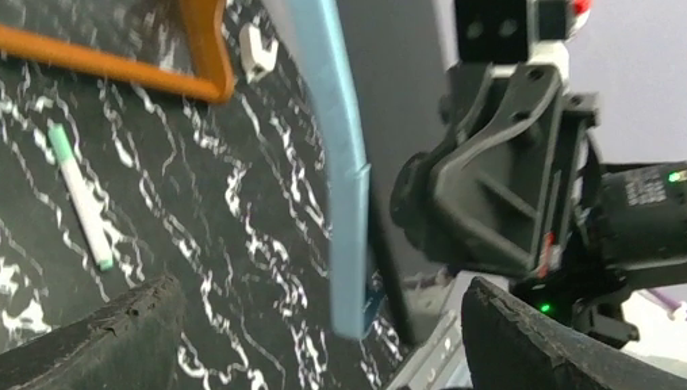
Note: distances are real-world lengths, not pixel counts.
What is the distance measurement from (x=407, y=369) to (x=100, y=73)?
0.484 meters

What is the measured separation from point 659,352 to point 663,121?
0.368 meters

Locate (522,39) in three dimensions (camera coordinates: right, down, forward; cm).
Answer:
(9.4, -8.1, 31.1)

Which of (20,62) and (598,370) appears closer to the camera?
(598,370)

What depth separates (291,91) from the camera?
778 mm

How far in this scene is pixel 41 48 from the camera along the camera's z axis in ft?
1.534

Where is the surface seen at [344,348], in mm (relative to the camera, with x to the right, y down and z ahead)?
(0, 171, 646)

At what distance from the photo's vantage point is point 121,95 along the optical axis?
0.545 meters

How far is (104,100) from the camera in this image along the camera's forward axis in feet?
1.732

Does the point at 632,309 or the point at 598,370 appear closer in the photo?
the point at 598,370

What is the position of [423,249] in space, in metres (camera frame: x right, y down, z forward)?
(0.029, 0.020, 0.211)

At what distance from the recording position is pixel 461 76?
29.2 centimetres

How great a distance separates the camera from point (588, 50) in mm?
673

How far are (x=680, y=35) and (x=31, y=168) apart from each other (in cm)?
63.8

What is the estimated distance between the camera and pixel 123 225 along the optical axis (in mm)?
488

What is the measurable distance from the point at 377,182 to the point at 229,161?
468 mm

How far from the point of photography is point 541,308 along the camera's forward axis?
36.8 centimetres

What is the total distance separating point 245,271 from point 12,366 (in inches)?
19.53

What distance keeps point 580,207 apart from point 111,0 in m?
0.484

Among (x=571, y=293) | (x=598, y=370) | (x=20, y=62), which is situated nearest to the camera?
(x=598, y=370)

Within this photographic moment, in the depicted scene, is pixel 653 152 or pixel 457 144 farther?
pixel 653 152

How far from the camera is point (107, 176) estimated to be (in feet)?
1.626

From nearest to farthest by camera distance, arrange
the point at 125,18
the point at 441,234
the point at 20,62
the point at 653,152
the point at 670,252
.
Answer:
the point at 441,234 → the point at 670,252 → the point at 20,62 → the point at 125,18 → the point at 653,152
